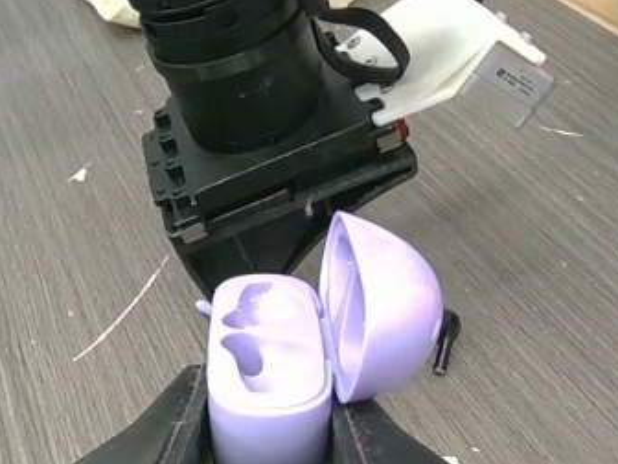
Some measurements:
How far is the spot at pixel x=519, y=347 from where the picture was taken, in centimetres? about 33.2 cm
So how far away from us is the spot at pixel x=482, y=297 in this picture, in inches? about 14.0 in
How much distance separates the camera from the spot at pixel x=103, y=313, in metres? about 0.357 m
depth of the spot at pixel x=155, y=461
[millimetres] about 91 mm
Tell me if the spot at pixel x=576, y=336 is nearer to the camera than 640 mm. yes
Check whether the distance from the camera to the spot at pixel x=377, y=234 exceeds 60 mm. yes
